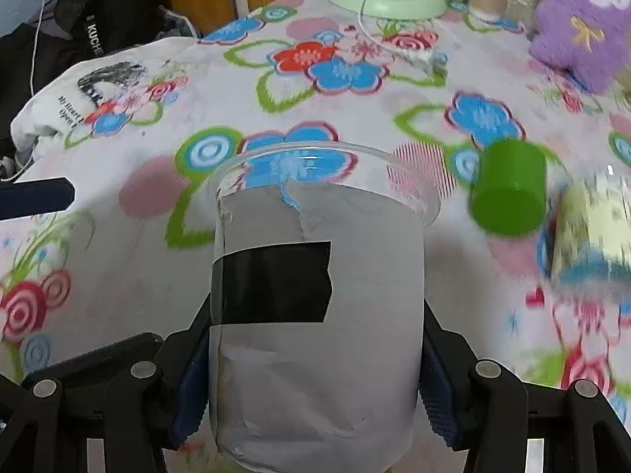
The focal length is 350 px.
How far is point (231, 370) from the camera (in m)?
0.08
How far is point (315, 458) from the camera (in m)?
0.06
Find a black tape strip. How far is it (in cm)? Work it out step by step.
Location: (281, 283)
Edge pixels: (270, 245), (271, 322)
Span in pixels = sqrt((271 - 270)^2 + (322 - 245)^2) = 77 px
Physical span ≈ 1.8 cm
Distance from the camera = focal length * physical span / span in pixels = 350 * 1.8 / 77 = 8.2 cm
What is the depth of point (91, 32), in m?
0.65
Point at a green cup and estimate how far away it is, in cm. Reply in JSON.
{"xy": [510, 188], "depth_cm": 18.2}
